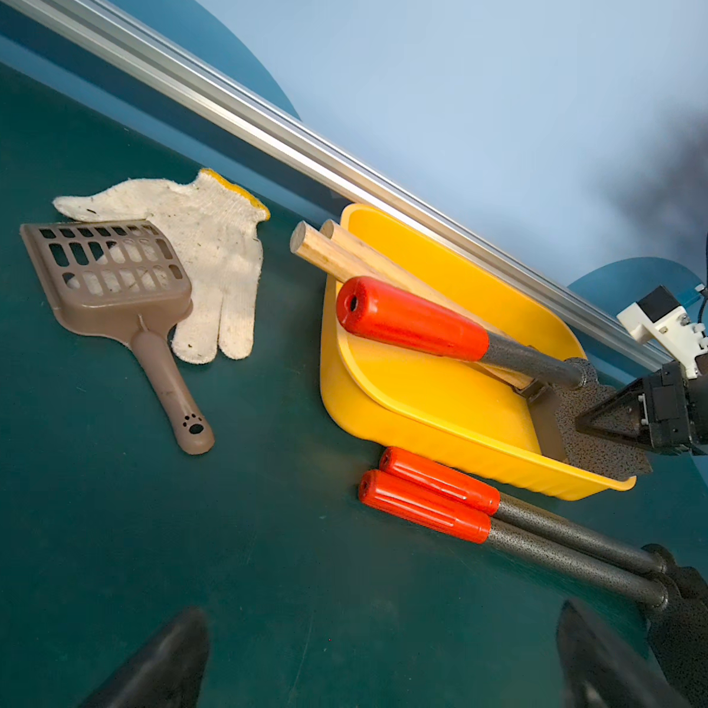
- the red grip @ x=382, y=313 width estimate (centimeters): 3.5
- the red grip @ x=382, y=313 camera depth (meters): 0.262
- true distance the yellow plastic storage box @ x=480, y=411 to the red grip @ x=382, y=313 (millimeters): 213
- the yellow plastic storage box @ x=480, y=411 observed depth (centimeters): 43.2
